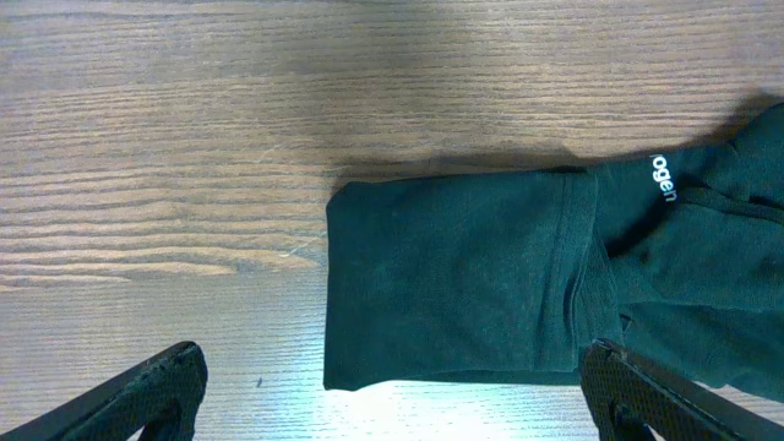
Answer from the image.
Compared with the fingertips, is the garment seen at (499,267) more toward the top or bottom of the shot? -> top
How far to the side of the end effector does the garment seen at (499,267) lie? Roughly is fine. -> 3 inches right
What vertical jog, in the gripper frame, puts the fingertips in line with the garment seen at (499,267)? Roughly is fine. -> 3 inches down
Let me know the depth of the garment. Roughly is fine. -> 10 inches
